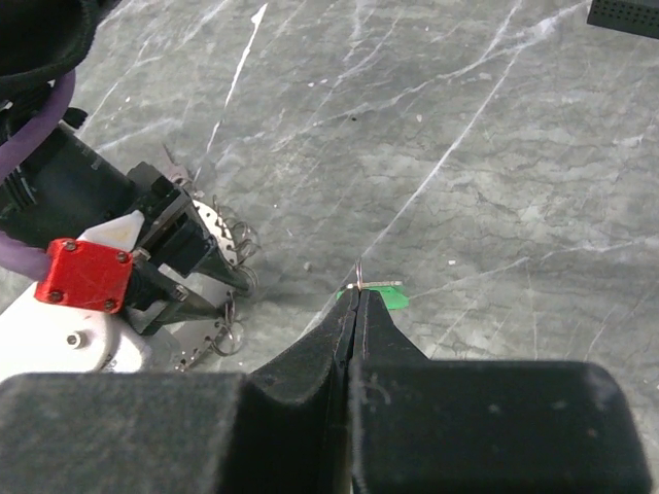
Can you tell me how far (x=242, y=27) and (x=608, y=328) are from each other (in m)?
0.364

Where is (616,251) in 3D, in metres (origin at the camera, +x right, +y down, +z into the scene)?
(0.170, 0.003, 0.247)

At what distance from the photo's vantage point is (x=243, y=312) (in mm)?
321

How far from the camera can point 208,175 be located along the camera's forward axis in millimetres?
362

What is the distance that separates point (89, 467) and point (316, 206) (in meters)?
0.295

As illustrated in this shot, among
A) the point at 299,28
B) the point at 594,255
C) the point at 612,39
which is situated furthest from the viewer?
the point at 299,28

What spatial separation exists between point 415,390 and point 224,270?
251mm

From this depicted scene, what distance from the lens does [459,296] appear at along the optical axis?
0.894 feet

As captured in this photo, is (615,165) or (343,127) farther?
(343,127)

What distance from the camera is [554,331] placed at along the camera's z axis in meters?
0.249

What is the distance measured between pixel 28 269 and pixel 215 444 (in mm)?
155

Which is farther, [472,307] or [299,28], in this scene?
[299,28]

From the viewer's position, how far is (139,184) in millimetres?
221

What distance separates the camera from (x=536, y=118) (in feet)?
0.930

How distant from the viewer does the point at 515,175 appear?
0.279 metres

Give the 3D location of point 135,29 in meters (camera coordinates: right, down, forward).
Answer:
(-0.179, -0.202, 0.433)

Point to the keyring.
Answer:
[212, 233]

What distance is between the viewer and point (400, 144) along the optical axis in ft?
1.026

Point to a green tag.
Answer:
[385,296]
